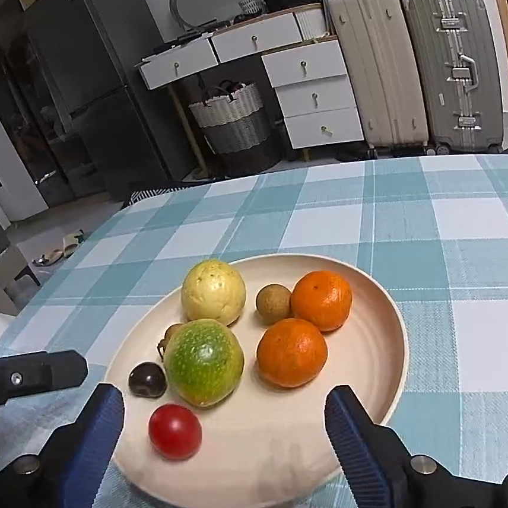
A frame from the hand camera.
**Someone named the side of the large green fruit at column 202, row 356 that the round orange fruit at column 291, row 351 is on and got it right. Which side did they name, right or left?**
right

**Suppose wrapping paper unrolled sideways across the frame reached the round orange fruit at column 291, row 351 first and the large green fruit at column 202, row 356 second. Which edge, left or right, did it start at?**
right

